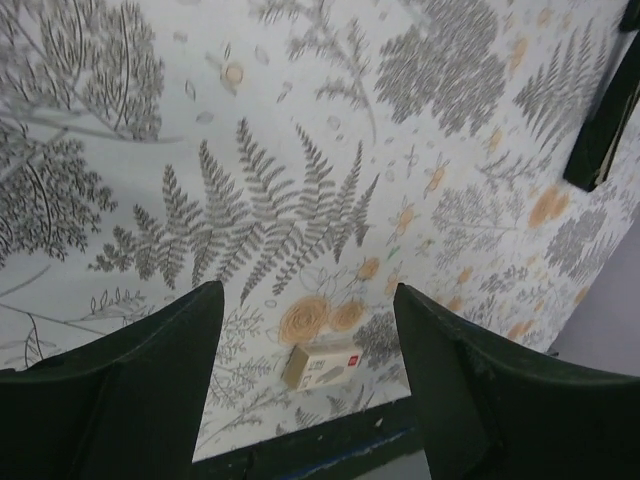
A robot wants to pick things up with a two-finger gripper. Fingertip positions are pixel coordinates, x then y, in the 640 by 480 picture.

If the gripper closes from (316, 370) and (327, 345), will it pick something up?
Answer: No

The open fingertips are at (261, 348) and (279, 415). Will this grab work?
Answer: No

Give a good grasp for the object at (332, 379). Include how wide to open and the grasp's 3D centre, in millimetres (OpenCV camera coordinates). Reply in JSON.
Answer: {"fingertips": [[313, 321], [316, 392]], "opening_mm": 79, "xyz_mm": [2, 83, 281]}

